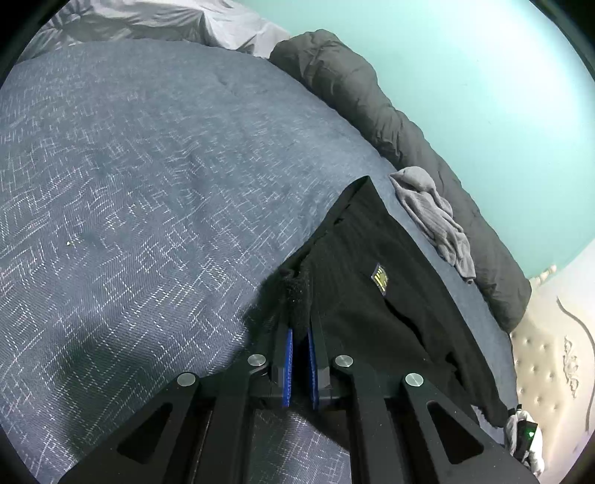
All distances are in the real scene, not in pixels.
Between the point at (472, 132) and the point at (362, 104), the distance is sixty-four centimetres.
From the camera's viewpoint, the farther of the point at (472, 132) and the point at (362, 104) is the point at (472, 132).
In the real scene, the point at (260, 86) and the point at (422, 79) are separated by eighty-five centimetres, point to point.
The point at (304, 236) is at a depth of twenty-two centimetres.
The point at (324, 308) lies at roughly fifteen centimetres from the camera.
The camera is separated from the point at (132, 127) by fourteen centimetres.
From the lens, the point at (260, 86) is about forty-three centimetres away.
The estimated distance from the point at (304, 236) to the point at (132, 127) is twenty centimetres.
